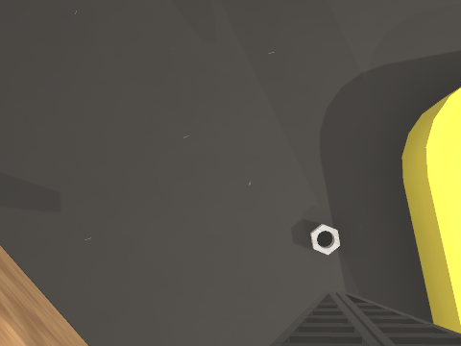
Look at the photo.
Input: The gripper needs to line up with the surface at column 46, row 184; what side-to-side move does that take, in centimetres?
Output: 20.9 centimetres to the left
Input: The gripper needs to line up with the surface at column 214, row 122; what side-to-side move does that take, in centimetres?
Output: 7.1 centimetres to the left
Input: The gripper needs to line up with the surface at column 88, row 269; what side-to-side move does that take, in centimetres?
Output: 17.0 centimetres to the left
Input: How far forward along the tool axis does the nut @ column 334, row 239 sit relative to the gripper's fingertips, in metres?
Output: 0.109 metres
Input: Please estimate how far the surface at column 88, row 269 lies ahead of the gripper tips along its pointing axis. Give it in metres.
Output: 0.123 metres
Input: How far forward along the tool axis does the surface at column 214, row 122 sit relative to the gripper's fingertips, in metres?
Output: 0.127 metres
